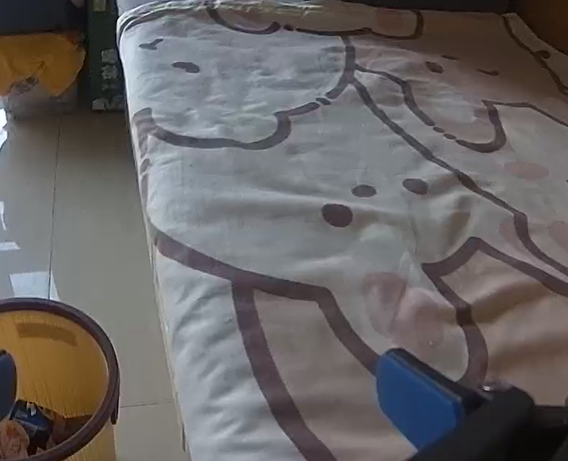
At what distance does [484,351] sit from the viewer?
29.8 cm

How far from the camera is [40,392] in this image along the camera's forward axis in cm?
75.4

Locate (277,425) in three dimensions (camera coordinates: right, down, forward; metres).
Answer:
(-0.001, 0.089, 0.247)

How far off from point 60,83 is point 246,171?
1257 mm

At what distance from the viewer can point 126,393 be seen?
34.50 inches

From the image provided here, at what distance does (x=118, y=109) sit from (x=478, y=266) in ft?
4.792

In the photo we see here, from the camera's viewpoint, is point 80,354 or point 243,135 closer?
point 243,135

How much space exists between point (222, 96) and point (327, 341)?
29.5 centimetres

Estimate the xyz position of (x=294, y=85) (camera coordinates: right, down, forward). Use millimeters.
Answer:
(13, -144, 545)

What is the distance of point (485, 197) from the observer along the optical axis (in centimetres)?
42.7

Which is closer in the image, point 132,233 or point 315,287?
point 315,287

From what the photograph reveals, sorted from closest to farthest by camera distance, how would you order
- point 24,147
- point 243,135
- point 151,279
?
point 243,135, point 151,279, point 24,147

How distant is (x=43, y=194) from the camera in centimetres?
128.4

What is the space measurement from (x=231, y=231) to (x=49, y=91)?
4.555 ft

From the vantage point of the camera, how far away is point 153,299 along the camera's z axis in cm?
106.0

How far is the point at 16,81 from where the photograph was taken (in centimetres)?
139.2

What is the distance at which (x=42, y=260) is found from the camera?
1.105 metres

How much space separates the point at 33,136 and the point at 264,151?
4.270 ft

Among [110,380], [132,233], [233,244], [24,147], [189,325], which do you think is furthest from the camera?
[24,147]

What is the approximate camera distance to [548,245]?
0.384 meters

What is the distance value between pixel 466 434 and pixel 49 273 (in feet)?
3.675

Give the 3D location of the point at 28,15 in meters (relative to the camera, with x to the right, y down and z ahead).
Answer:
(-0.691, -0.599, 1.347)

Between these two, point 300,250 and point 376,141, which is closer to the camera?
point 300,250
